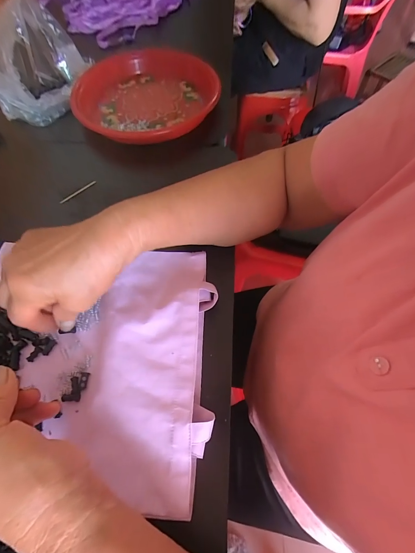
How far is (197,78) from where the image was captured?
0.53 meters

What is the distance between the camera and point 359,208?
0.831 feet

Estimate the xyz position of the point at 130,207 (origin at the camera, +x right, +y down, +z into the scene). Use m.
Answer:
(-0.068, -0.059, 0.246)

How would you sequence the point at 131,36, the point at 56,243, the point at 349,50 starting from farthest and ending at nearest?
the point at 349,50
the point at 131,36
the point at 56,243

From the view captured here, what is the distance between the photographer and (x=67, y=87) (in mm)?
480

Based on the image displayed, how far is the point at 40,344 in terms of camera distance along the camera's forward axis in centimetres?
27.8

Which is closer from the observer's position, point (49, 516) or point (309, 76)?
point (49, 516)

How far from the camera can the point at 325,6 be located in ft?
2.58

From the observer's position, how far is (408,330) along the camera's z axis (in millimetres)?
174

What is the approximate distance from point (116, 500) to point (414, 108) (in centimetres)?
33.8

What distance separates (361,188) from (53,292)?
0.27 meters

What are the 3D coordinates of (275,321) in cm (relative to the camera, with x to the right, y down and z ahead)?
(8.4, 5.8, 33.0)

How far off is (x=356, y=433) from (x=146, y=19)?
83.0 centimetres

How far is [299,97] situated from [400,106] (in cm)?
106.6

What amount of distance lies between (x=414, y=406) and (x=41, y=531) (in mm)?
232

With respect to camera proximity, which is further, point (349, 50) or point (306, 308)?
point (349, 50)

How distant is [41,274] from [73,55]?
45.5 centimetres

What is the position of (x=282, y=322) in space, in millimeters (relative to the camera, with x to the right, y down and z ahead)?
(86, 54, 302)

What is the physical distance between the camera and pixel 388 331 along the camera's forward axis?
184 mm

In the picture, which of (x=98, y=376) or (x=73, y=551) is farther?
(x=98, y=376)

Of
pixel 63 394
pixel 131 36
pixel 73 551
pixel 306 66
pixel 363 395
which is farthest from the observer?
pixel 306 66

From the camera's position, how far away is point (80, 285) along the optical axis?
0.22 meters

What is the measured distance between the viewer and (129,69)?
536 mm
